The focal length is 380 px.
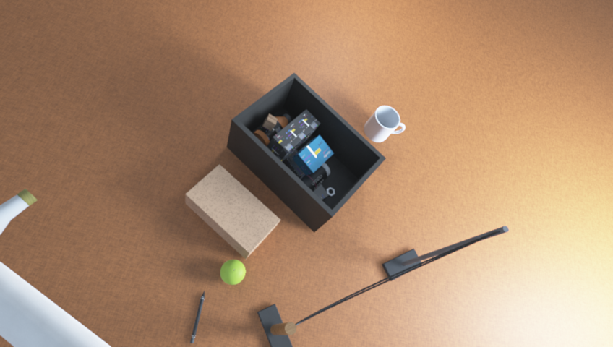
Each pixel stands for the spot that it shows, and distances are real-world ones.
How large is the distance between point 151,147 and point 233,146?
0.778ft

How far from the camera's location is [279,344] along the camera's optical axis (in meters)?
0.99

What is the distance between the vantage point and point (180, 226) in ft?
3.45

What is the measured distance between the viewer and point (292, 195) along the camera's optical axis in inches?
42.68

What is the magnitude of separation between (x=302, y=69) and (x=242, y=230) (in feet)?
2.19

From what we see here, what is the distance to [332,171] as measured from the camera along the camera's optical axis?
1.25 metres

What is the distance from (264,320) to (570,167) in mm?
1386

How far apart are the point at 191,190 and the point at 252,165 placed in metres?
0.20

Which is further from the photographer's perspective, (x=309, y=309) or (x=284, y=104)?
(x=284, y=104)

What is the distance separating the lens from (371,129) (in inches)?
51.44

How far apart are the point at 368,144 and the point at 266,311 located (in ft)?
1.80

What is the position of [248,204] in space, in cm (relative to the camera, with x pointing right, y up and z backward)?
(-16.0, -8.6, -104.1)

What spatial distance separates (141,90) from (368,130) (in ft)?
2.47

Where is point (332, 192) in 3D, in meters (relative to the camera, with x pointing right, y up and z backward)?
(0.082, -0.061, -1.213)

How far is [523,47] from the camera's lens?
178.8 cm

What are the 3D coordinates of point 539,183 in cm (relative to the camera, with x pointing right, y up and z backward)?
(91.0, -4.1, -147.8)

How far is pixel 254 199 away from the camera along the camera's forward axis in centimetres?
105.2

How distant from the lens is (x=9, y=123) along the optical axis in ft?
3.40

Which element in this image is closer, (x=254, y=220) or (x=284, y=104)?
(x=254, y=220)

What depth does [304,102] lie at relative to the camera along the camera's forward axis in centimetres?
118.9

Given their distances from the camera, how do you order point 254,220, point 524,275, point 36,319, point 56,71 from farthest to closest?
point 524,275 > point 56,71 > point 254,220 > point 36,319

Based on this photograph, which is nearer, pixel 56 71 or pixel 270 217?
pixel 270 217

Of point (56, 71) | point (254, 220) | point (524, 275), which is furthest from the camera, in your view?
point (524, 275)
